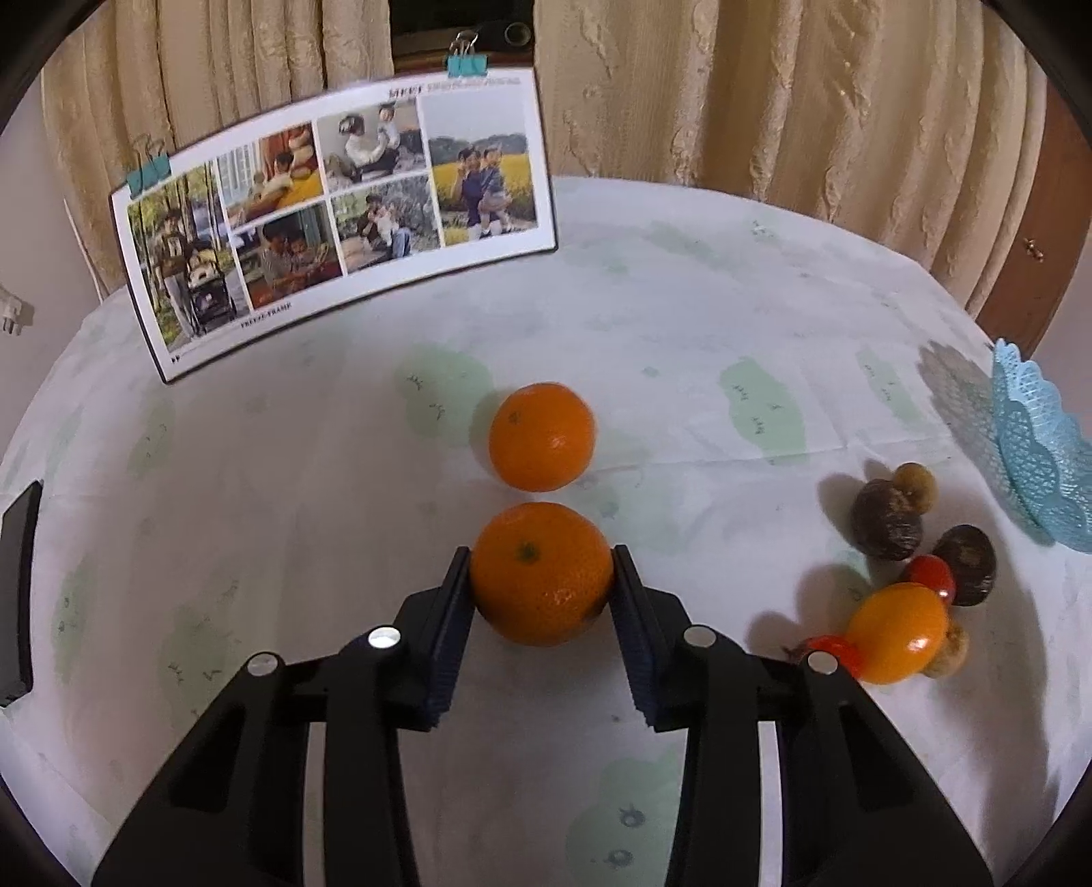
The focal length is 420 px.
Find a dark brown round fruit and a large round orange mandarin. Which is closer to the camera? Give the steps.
Dark brown round fruit: pixel (885, 528), depth: about 12.3 cm
Large round orange mandarin: pixel (540, 561), depth: about 9.9 cm
Comparison: 9.9 < 12.3
Answer: large round orange mandarin
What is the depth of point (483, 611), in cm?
10.5
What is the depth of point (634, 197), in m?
0.321
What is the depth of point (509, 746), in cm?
10.1
